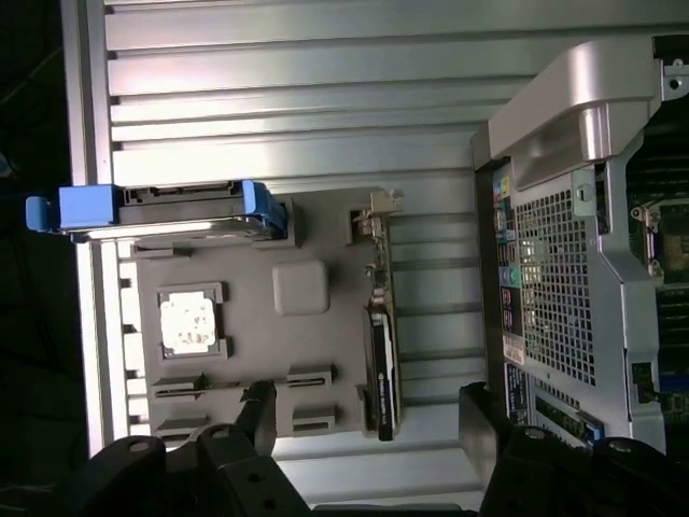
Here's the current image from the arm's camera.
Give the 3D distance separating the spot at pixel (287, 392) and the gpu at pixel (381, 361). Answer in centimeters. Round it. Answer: I'd say 11 cm.
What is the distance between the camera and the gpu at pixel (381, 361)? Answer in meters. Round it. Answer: Roughly 0.29 m.
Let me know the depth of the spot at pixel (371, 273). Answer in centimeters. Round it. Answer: 31 cm, roughly.
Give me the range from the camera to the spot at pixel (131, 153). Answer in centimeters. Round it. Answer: It's about 37 cm away.
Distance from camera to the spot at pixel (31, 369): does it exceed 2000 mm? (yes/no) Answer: no
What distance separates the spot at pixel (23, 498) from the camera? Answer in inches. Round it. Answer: Looks like 49 in.
